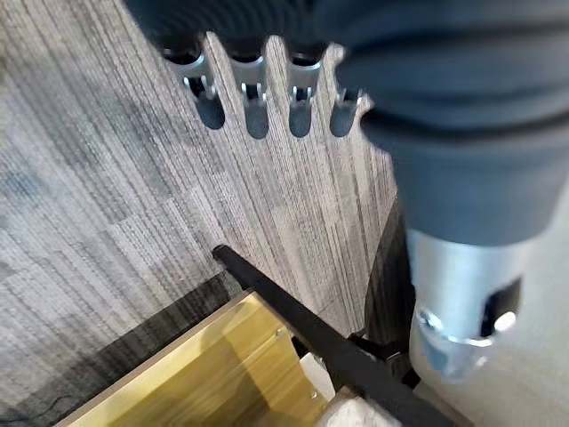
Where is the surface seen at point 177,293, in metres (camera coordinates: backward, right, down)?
(-0.427, -0.174, 0.099)

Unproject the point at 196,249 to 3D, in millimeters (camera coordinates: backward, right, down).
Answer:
(-428, -145, 32)

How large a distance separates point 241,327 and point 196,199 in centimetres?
19.4

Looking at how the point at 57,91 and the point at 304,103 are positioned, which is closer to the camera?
the point at 304,103

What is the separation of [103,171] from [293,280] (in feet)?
1.27

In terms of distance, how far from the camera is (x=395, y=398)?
0.671 ft

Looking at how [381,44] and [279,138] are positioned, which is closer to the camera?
[381,44]

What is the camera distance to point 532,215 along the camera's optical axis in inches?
2.24

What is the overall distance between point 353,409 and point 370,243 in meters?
0.57

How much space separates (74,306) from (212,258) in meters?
0.18

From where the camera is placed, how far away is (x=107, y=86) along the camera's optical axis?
12.31 inches

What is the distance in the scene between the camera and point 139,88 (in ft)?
1.09

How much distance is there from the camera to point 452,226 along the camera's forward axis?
6.2cm

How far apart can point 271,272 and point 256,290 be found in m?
0.20

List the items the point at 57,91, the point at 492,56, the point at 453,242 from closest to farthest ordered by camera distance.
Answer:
the point at 492,56
the point at 453,242
the point at 57,91

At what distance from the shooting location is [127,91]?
324mm

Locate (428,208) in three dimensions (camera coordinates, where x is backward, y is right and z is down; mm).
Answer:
(-63, 32, -5)

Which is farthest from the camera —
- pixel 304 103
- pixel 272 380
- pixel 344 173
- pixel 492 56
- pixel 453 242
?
pixel 344 173

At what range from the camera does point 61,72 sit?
0.29 meters

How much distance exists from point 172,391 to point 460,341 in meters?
0.36

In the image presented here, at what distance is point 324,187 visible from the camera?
0.57m

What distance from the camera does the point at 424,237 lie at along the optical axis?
7.0 cm

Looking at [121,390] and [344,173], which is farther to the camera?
[344,173]
